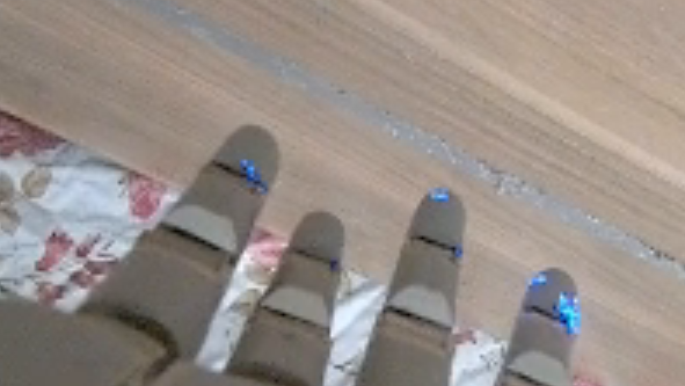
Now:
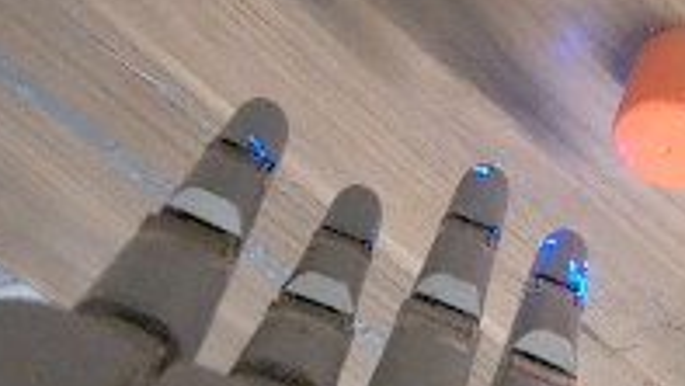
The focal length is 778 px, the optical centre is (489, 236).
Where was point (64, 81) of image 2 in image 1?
[231, 14]
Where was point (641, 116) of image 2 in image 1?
out of view
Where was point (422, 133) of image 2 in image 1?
out of view
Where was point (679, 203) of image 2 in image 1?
out of view
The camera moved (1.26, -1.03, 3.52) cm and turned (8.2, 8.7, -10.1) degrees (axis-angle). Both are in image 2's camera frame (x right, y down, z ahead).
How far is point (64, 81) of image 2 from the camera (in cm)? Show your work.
In image 1: (231, 14)
Lens distortion: small, but non-square pixels can throw off triangulation
Depth by eye ≈ 30.8 cm
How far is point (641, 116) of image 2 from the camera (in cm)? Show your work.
In image 1: out of view, so can't triangulate
Depth by eye ≈ 17.4 cm
